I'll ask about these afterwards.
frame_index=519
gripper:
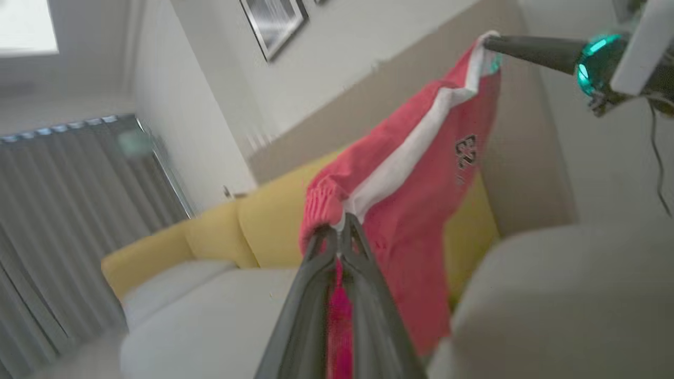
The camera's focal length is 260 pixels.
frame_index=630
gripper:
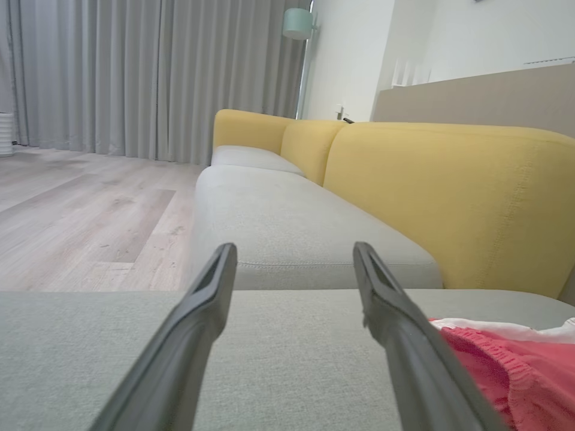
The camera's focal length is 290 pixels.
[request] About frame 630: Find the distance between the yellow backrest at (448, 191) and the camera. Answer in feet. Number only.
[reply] 2.5
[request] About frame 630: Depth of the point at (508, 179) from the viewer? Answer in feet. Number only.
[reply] 2.1
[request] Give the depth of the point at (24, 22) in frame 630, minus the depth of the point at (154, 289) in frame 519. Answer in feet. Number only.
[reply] 3.9
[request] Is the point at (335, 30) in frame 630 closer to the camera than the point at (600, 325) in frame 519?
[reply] no
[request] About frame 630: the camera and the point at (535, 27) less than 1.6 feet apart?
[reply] no
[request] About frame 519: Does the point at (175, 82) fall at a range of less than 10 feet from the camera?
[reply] yes
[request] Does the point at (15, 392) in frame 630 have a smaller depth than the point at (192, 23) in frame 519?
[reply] yes
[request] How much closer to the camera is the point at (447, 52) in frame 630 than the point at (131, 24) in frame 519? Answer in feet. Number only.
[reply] 1.3
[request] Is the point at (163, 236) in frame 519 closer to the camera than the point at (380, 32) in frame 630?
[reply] no
